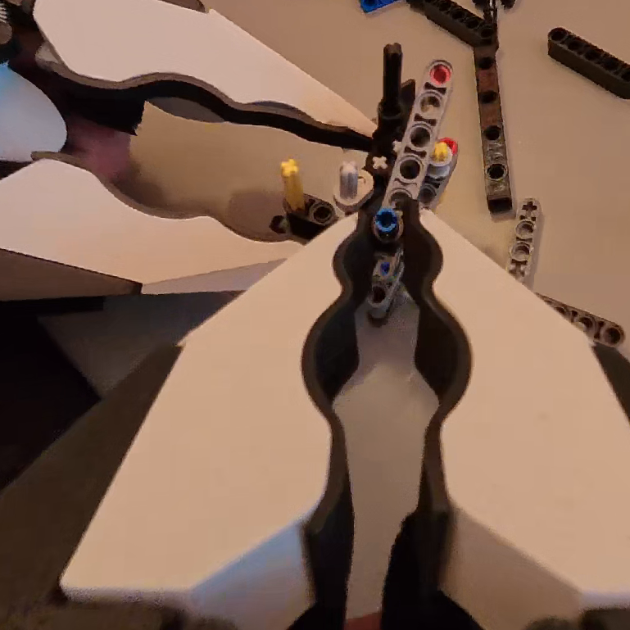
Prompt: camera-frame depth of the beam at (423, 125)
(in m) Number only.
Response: 0.160

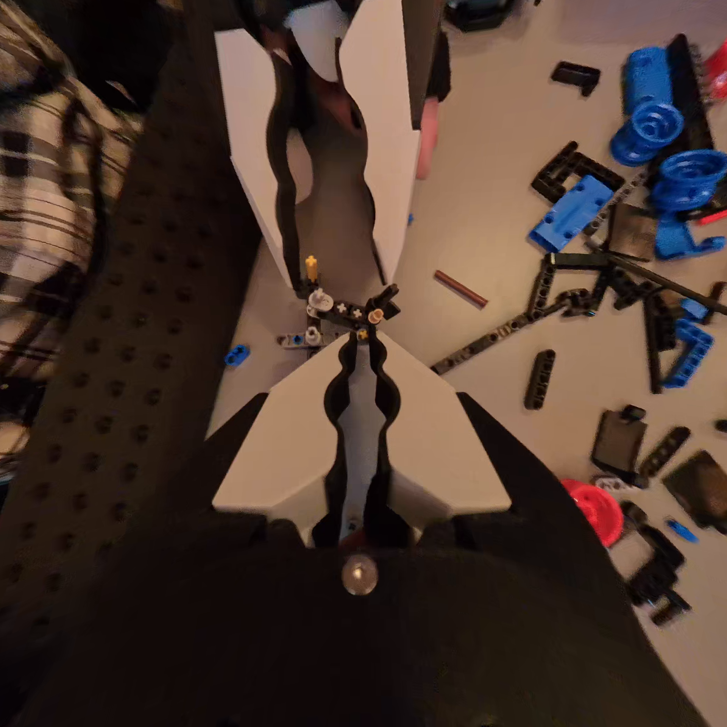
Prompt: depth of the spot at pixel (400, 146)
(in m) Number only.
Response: 0.124

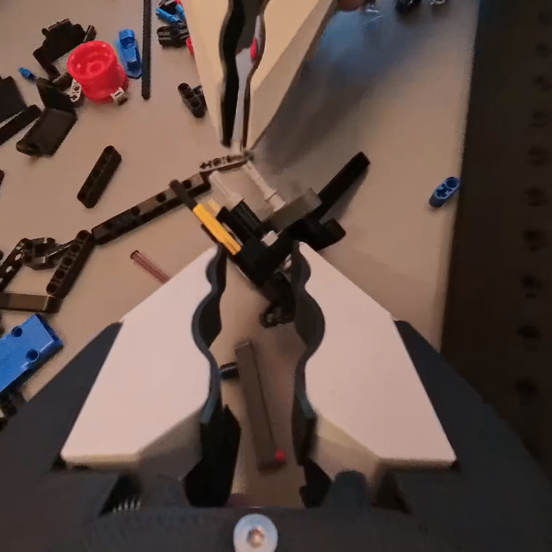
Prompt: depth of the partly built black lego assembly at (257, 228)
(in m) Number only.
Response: 0.148

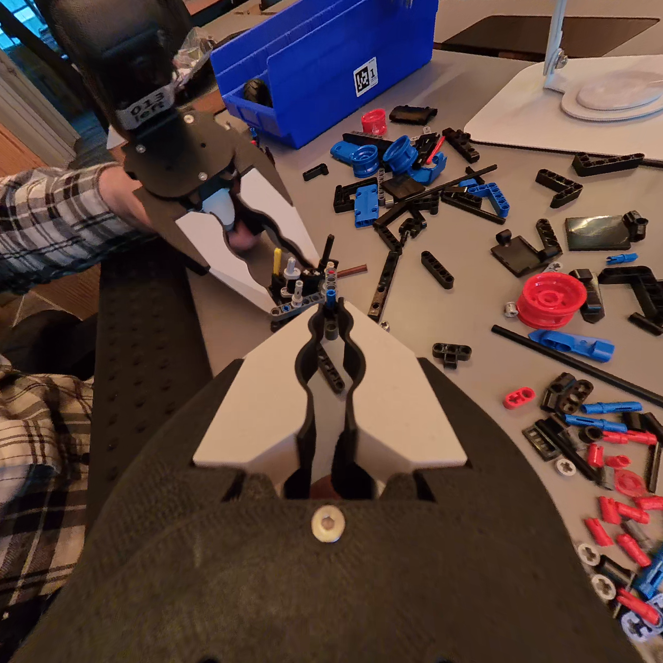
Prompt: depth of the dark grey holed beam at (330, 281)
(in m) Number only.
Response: 0.164

